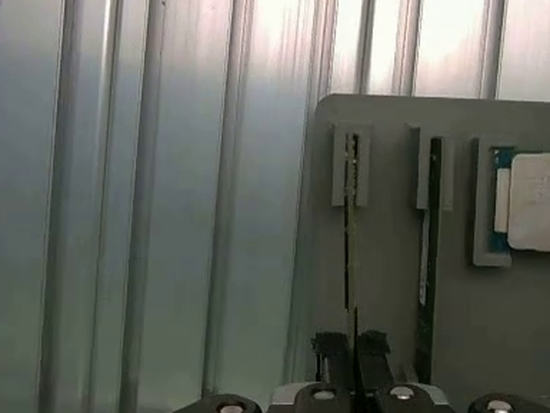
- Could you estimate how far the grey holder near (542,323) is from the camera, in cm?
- Around 25 cm.
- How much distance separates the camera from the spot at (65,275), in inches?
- Around 11 in.
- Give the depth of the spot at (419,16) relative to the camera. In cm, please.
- Around 26 cm.
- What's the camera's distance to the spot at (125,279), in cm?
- Around 28 cm.
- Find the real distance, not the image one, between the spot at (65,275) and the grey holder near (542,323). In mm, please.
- Around 225 mm.
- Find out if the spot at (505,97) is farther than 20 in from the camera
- No.
